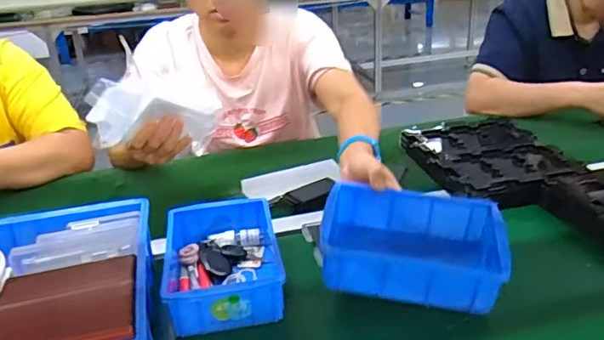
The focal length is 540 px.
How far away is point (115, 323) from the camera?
0.523m

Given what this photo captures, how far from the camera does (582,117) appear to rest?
114.9 centimetres

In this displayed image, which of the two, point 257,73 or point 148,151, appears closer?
point 148,151

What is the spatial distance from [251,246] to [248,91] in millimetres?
478

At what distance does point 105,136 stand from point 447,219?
19.01 inches

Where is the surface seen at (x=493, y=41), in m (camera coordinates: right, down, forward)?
(0.474, -0.318, 1.330)

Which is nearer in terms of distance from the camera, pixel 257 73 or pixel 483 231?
pixel 483 231

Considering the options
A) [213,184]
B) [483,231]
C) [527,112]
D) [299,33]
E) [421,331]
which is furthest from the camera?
[527,112]

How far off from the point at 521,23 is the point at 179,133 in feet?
2.911

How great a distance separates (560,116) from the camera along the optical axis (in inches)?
46.93

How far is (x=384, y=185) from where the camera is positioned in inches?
26.97

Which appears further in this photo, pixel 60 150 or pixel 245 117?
pixel 245 117

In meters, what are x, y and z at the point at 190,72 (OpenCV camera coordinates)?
(-0.233, -0.205, 1.133)

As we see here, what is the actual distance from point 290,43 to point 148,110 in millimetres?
423

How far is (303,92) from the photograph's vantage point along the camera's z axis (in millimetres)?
1115

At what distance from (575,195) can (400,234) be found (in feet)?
0.874

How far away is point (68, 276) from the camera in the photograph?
58.2 cm

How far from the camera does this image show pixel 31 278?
57.9 cm

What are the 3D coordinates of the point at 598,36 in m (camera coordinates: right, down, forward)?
(0.740, -0.335, 1.345)

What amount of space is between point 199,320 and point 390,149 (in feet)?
2.007

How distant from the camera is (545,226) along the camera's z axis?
2.514ft

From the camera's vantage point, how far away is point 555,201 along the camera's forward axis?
797 millimetres

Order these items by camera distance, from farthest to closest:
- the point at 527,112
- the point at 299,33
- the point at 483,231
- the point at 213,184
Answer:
the point at 527,112 > the point at 299,33 > the point at 213,184 > the point at 483,231
